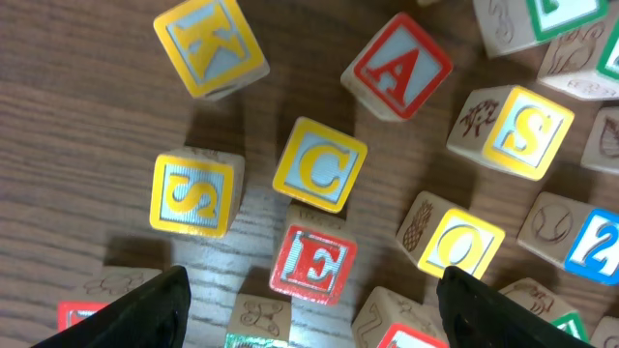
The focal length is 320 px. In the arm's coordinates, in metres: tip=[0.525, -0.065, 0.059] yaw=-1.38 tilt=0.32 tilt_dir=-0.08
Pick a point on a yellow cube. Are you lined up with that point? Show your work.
Yellow cube: at (323, 158)
Spot straight below the gripper: (302, 245)
Error right in the image ≈ 0.007 m
Error up in the image ≈ 0.036 m
Image right, in the arm's axes = (cos(yaw), sin(yaw)) = (cos(-1.38), sin(-1.38)) = (0.190, -0.982)
Image up, in the arm's axes = (-sin(yaw), cos(yaw)) = (0.982, 0.190)
Move = error right × image right + error up × image up = 0.007 × (0.190, -0.982) + 0.036 × (0.982, 0.190) = (0.037, 0.000) m
Target = tip + move = (0.525, -0.065) + (0.037, 0.000) = (0.562, -0.065) m
Length of the move = √(0.037² + 0.000²) = 0.037 m
Lined up (within 0.02 m)? 0.037 ≥ 0.02, so no
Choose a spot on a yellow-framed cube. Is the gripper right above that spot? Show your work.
Yellow-framed cube: at (203, 30)
Spot straight below the gripper: (302, 245)
Error right in the image ≈ -0.036 m
Error up in the image ≈ 0.081 m
Image right, in the arm's axes = (cos(yaw), sin(yaw)) = (cos(-1.38), sin(-1.38)) = (0.190, -0.982)
Image up, in the arm's axes = (-sin(yaw), cos(yaw)) = (0.982, 0.190)
Move = error right × image right + error up × image up = -0.036 × (0.190, -0.982) + 0.081 × (0.982, 0.190) = (0.073, 0.051) m
Target = tip + move = (0.525, -0.065) + (0.073, 0.051) = (0.598, -0.014) m
Length of the move = √(0.073² + 0.051²) = 0.089 m
Lined up (within 0.02 m)? 0.089 ≥ 0.02, so no
